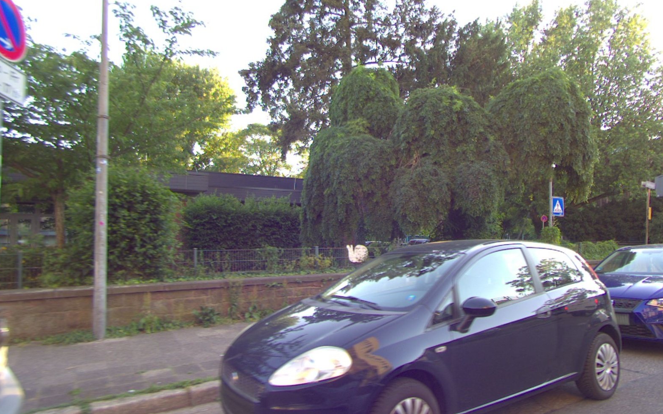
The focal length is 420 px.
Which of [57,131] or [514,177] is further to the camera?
[514,177]

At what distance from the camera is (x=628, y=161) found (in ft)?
94.8

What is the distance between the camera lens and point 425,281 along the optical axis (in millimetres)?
4800

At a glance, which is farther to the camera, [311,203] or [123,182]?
[311,203]

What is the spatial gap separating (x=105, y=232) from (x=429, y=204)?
7047mm

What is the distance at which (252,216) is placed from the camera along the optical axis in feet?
50.3

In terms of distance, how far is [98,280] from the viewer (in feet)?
19.2

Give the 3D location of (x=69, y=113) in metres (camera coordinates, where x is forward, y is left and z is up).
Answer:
(8.56, 5.32, 1.81)

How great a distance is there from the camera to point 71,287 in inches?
246

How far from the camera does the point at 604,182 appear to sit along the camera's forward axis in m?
33.8

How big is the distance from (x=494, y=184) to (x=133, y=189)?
804cm

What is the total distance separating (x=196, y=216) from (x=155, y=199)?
24.2 feet

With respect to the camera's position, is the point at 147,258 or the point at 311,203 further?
the point at 311,203

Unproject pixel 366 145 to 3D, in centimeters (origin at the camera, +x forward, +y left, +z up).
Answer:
(1125, -94, 158)

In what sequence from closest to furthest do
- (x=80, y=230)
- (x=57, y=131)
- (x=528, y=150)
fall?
(x=80, y=230)
(x=57, y=131)
(x=528, y=150)

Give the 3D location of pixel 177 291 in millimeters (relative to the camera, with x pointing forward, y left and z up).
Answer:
(6585, 2433, -1293)

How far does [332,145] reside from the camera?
11777 millimetres

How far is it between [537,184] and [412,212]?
2509 cm

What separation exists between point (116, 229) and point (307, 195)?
6.16 metres

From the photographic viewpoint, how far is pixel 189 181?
16.2 metres

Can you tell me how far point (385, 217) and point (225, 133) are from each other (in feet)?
134

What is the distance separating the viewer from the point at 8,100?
155 inches

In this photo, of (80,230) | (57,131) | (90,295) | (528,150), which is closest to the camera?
(90,295)
